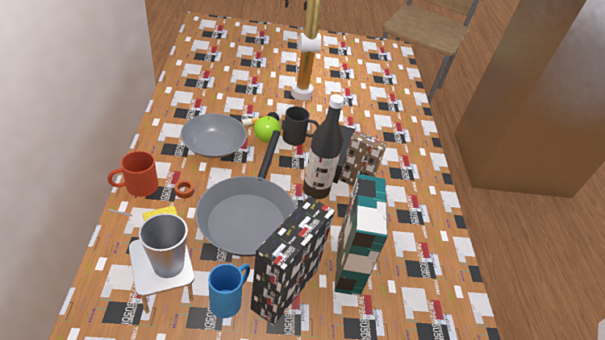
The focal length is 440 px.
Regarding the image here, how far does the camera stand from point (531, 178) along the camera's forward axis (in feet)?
7.536

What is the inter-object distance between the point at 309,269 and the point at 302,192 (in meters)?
0.292

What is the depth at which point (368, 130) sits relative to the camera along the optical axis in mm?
1400

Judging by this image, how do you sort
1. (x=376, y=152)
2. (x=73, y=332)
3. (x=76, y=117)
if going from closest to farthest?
(x=73, y=332)
(x=376, y=152)
(x=76, y=117)

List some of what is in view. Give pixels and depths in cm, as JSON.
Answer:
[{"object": "bottle", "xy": [324, 152], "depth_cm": 104.7}, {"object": "bowl", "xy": [213, 135], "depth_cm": 128.2}, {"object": "box", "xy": [361, 234], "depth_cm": 82.1}]

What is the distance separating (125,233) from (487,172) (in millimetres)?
1865

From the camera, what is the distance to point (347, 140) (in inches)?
49.03

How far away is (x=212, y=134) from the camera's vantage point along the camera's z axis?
4.217 feet

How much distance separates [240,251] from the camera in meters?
1.014

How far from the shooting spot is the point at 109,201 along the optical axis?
1.073 metres

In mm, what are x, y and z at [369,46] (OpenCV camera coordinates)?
(274, -503, 1789)

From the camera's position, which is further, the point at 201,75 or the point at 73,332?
the point at 201,75

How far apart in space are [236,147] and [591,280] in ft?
5.987

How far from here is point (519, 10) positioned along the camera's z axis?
81.96 inches

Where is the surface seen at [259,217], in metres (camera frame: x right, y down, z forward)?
(-0.107, 0.118, 1.093)

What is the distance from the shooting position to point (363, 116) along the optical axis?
145.1cm

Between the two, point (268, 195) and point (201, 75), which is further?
point (201, 75)

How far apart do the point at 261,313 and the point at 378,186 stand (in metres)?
0.359
